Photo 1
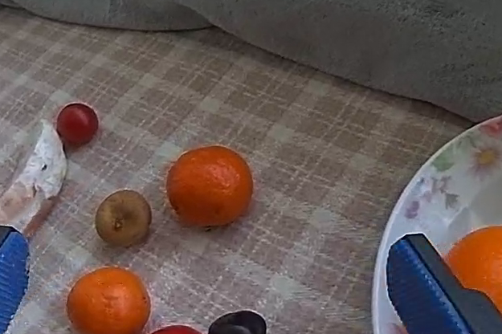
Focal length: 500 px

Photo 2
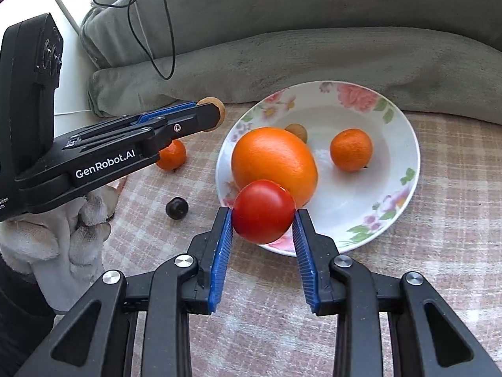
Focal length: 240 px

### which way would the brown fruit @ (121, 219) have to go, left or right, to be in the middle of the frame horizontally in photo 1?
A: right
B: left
A: right

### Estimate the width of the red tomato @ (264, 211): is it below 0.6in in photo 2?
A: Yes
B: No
B: No

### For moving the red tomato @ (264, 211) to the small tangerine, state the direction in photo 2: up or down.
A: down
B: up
B: up

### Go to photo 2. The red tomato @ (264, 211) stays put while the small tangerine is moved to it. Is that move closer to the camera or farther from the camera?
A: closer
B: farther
A: closer

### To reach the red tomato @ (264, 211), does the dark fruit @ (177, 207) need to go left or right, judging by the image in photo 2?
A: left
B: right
B: right

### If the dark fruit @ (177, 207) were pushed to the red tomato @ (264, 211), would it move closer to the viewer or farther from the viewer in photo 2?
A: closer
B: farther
A: closer

